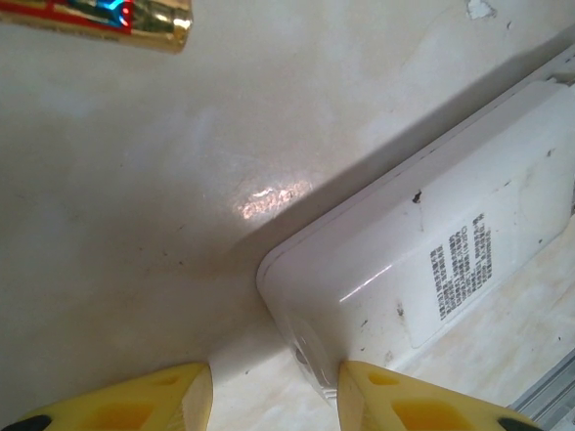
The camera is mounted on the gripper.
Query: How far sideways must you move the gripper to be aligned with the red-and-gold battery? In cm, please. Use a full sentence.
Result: The off-center distance of the red-and-gold battery from the gripper centerline is 1.8 centimetres left.
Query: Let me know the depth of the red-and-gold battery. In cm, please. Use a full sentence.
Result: The z-distance from the camera to the red-and-gold battery is 5.3 centimetres.
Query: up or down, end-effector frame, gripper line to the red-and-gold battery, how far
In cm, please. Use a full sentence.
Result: The up/down offset of the red-and-gold battery from the tool axis, in the end effector's frame, is 7.5 centimetres up.
